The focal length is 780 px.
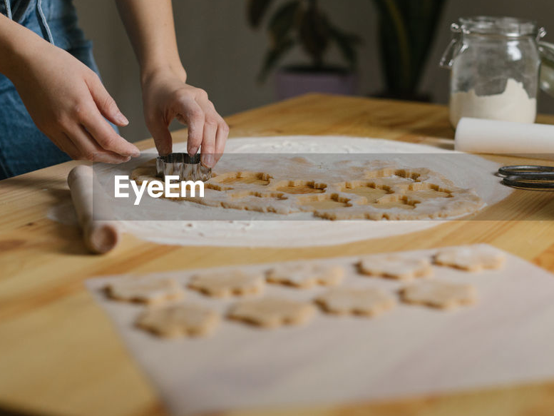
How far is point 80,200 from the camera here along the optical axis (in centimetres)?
76

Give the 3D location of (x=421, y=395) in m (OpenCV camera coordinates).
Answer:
(0.08, 0.11, 0.45)

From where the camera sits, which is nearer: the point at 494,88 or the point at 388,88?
the point at 494,88

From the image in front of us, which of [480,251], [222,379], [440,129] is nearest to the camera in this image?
[222,379]

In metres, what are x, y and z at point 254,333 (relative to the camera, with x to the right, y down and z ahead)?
(-0.02, 0.08, 0.52)

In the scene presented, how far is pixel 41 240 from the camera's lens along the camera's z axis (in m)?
0.72

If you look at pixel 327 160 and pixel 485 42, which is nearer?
pixel 327 160

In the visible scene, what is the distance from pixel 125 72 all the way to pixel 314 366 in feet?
9.00

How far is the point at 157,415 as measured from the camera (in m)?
0.42

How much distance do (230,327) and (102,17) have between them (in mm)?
2494

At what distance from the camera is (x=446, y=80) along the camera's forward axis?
277cm

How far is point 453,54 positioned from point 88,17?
1.79 metres

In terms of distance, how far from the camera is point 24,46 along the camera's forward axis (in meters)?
0.84

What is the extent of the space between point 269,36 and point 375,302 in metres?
2.60

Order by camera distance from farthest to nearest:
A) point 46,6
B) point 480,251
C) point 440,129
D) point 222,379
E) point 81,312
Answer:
1. point 440,129
2. point 46,6
3. point 480,251
4. point 81,312
5. point 222,379

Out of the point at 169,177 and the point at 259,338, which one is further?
the point at 169,177

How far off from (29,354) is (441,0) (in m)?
2.24

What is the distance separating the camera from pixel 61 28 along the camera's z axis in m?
1.16

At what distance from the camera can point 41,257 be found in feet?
2.21

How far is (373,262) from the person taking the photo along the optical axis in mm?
647

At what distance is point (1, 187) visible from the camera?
0.90 m

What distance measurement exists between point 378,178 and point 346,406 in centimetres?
56

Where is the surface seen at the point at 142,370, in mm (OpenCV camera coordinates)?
(-82, 99, 473)
